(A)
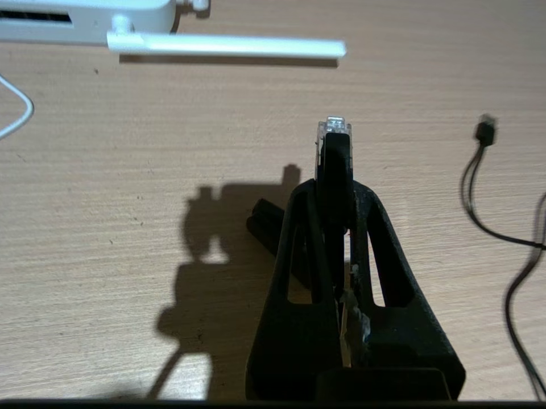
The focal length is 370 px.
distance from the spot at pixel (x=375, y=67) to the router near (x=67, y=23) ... 10.1 in
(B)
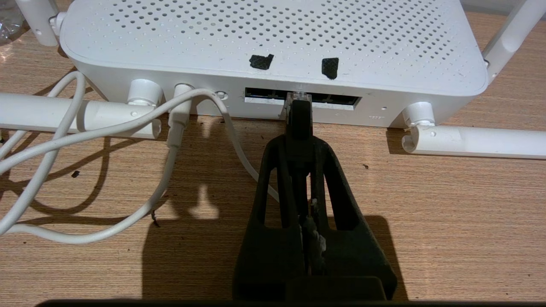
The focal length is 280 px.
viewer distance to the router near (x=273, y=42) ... 4.9 in
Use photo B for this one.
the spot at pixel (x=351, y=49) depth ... 5.1 in
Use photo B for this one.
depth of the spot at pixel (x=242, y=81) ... 4.7 in
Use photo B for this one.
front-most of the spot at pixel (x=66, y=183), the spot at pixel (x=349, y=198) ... The spot at pixel (x=349, y=198)
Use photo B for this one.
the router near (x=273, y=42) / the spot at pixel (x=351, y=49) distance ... 1.4 in
